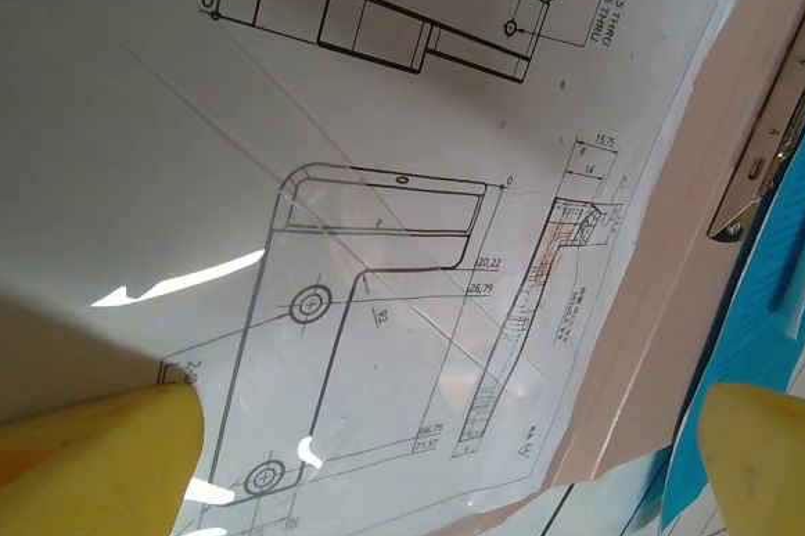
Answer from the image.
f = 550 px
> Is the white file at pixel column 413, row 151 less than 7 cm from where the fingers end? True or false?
true
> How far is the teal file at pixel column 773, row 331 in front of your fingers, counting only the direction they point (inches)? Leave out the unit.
6.8
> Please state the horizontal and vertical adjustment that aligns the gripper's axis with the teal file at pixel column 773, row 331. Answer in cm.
right 18.5, down 12.4
